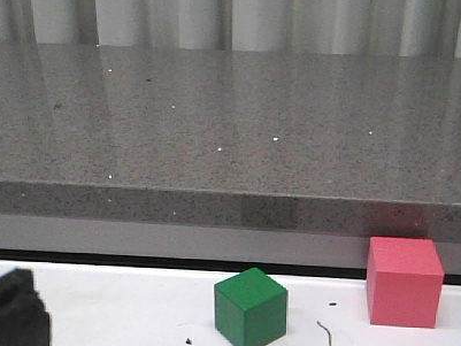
Q: If the box drawn around the pink cube near (404, 266) is expanded until it covers the green cube near (251, 302) too, which vertical edge of the box stays where it was, the right or left one?
A: right
Q: If tape were laid horizontally from the left edge of the picture, which would it reach only using more tape, the pink cube near (404, 266) or the green cube near (251, 302)?
A: the pink cube
